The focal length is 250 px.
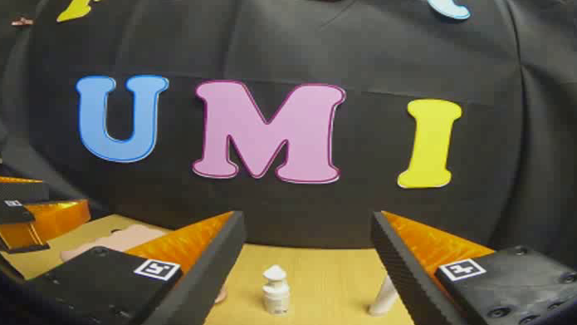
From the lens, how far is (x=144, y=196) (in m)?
0.679

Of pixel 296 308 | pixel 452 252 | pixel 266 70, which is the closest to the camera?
pixel 452 252

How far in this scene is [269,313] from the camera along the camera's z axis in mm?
433

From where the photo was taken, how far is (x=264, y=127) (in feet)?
1.957

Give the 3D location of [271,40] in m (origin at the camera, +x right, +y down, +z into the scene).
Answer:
(-0.047, -0.339, 0.555)

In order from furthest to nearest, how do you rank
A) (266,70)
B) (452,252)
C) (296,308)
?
(266,70) → (296,308) → (452,252)

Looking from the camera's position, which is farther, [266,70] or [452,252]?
[266,70]

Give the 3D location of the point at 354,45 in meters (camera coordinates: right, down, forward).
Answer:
(0.164, -0.329, 0.551)

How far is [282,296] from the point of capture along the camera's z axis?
0.382 metres

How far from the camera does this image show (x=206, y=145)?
24.21 inches

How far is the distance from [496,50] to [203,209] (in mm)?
1081

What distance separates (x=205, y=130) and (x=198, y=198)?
21.6 cm

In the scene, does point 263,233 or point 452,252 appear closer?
point 452,252

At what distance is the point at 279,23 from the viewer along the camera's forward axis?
547 millimetres

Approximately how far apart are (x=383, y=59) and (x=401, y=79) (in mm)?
75

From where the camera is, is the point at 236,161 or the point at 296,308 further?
the point at 236,161

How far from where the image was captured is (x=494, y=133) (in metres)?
0.568

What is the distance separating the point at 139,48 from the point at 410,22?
792 mm

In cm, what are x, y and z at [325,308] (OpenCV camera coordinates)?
(7.0, 37.8, 45.9)

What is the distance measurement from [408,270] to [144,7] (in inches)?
35.10

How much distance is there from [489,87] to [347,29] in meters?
0.488

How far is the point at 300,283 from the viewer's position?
576 mm

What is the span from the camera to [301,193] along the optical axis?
63.9 centimetres
